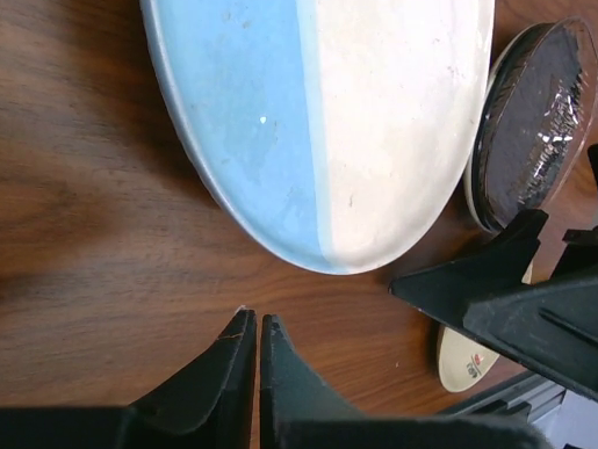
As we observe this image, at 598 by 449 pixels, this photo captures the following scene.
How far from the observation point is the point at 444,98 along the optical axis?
0.251m

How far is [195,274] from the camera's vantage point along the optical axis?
20.2 cm

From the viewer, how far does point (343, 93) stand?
0.210 metres

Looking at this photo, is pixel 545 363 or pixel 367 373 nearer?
pixel 545 363

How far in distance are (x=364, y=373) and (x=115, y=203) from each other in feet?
0.734

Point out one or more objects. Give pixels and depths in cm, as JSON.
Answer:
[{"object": "dark plate", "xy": [532, 121], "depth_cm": 33.6}]

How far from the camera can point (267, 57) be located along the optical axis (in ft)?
0.587

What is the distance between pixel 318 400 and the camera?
7.7cm

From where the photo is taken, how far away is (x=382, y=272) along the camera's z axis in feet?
0.992

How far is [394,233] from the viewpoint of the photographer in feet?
0.791

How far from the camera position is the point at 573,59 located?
13.22 inches

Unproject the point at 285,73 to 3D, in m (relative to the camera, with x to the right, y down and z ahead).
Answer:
(-0.006, -0.061, 0.186)

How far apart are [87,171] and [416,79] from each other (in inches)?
6.53

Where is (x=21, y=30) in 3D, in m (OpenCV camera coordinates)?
(-0.084, -0.059, 0.136)

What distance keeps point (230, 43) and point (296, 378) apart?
0.410 feet

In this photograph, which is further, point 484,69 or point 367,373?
point 367,373

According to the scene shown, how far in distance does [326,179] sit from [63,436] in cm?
18.4
